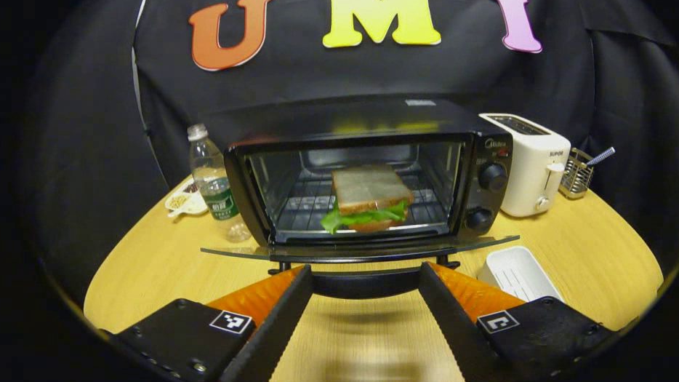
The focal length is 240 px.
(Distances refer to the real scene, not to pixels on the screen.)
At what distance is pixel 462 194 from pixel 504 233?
0.470 feet

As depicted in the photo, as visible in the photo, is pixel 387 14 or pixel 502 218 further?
pixel 387 14

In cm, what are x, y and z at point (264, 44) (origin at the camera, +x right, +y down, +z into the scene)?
(-23.2, -46.1, 51.7)

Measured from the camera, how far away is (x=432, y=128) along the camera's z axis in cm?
22.0

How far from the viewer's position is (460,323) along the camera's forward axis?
7.4 cm

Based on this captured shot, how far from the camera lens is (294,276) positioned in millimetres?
136

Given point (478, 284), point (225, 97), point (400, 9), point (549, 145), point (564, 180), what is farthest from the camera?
point (225, 97)

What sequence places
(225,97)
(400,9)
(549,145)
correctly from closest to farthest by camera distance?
1. (549,145)
2. (400,9)
3. (225,97)

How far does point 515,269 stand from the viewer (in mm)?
222

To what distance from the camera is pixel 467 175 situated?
0.750ft

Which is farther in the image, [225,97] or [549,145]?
[225,97]

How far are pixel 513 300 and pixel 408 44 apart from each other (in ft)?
2.232

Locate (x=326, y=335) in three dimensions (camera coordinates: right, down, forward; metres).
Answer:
(-0.021, 0.185, 0.215)

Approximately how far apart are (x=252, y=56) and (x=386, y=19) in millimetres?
403

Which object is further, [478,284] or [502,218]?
[502,218]

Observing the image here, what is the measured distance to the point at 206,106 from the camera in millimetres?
615

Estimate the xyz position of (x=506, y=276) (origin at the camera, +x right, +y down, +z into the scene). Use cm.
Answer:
(20.6, 13.2, 22.3)

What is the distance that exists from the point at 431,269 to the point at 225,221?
0.317 metres

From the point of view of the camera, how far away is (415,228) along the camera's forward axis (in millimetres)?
290

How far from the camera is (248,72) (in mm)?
562

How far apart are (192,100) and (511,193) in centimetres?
89.2

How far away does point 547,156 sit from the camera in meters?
0.235

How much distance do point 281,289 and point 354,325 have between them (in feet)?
0.522
